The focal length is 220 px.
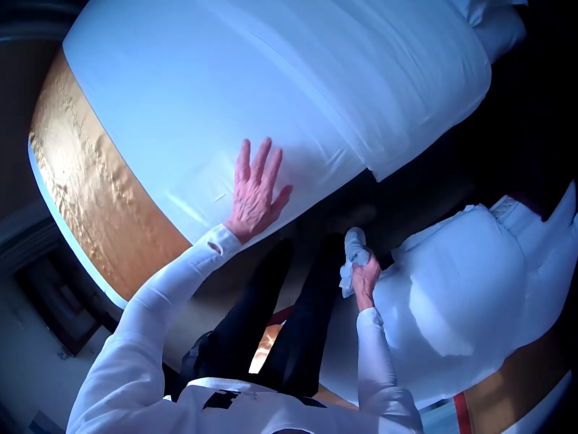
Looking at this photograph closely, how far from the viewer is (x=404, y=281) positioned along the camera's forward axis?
0.644 metres

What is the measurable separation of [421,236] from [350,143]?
0.512 meters

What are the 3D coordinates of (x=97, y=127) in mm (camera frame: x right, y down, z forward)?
(-496, -239, 384)

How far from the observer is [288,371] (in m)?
0.415

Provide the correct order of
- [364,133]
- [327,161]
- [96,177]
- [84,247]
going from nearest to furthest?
1. [364,133]
2. [327,161]
3. [96,177]
4. [84,247]

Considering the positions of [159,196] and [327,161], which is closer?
[327,161]

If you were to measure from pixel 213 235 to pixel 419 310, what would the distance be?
0.615m

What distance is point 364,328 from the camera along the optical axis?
0.411 m

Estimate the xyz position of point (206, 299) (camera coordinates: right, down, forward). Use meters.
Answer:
(-0.455, 0.465, 1.128)

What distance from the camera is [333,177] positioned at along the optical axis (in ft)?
1.407

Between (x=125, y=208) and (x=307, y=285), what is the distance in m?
0.593

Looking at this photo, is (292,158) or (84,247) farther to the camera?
(84,247)

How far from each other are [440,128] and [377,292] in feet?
1.803

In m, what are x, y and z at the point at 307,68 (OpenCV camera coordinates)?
(0.036, -0.244, 0.308)

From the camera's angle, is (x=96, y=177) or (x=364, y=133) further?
(x=96, y=177)

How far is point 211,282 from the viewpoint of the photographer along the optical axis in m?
1.101

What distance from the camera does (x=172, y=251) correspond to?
49.5 cm

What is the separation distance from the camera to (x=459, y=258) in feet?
1.760

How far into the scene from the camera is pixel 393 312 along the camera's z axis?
60.9 centimetres

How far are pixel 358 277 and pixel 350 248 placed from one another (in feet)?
0.239

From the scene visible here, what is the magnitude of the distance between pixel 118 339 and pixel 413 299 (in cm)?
73.1

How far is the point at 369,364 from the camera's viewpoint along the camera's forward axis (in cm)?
34.9

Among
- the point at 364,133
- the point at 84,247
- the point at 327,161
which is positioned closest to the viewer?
the point at 364,133
